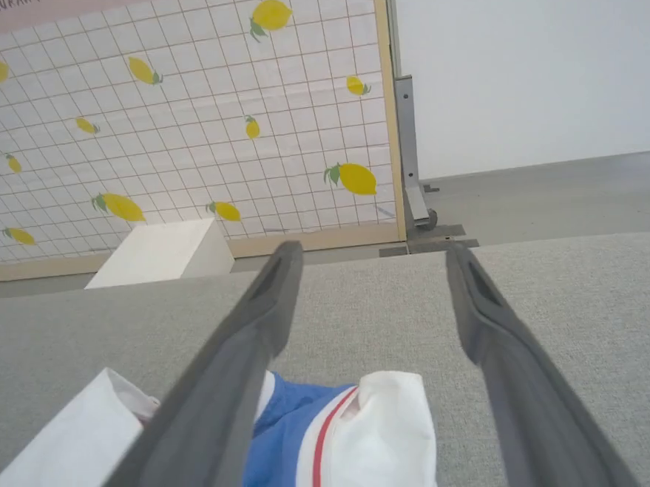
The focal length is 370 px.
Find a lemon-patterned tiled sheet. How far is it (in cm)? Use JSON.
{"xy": [181, 107], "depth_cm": 74.9}
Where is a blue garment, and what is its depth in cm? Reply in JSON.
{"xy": [299, 400], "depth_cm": 24.5}
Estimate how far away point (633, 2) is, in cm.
78.4
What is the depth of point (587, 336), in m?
0.273
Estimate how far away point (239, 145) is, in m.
0.797
